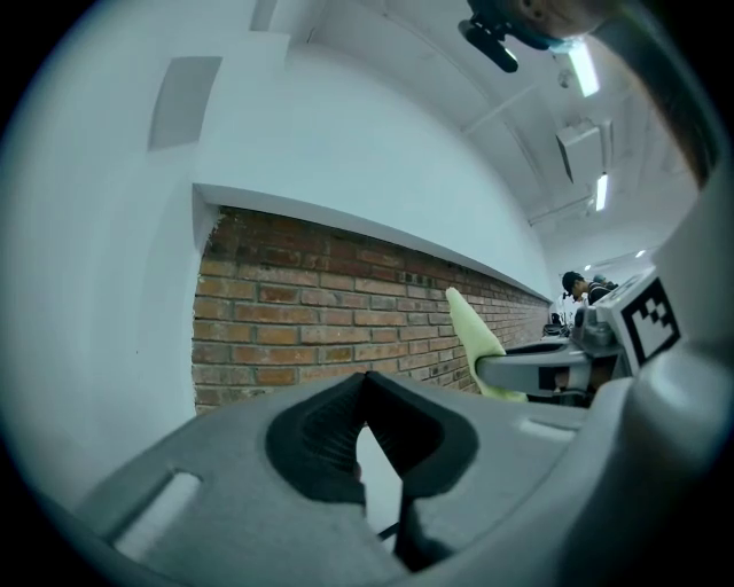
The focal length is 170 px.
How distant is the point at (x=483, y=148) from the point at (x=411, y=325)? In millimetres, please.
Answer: 2514 millimeters
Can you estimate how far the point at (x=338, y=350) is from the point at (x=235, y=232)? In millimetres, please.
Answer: 480 millimeters
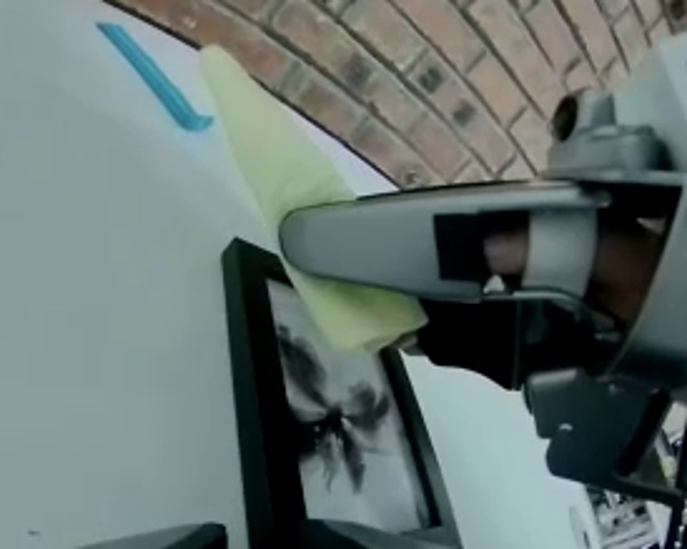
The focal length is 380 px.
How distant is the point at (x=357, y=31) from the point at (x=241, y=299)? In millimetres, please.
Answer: 432 millimeters
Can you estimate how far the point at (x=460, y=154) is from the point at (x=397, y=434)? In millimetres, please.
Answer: 527 millimeters
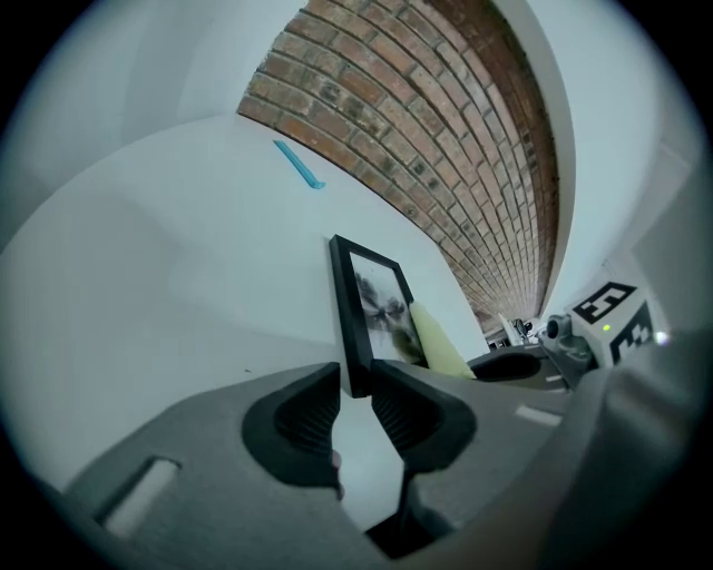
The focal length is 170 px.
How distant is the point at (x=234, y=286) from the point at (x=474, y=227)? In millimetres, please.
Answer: 864 millimeters
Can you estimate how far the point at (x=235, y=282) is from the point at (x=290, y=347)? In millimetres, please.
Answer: 55 millimeters
